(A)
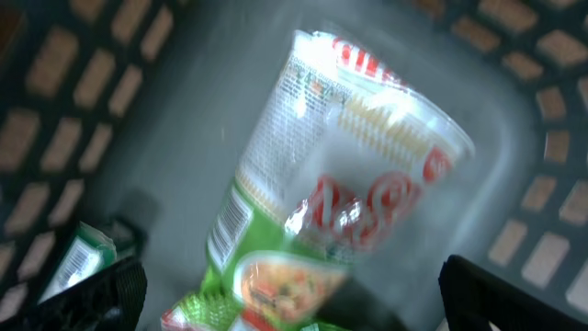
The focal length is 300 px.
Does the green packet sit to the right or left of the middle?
Left.
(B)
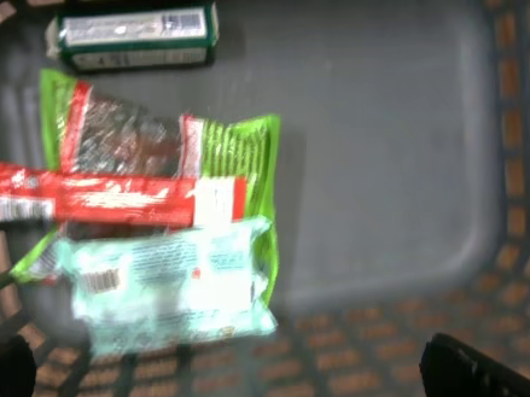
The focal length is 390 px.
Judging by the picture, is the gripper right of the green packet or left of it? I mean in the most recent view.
Right.
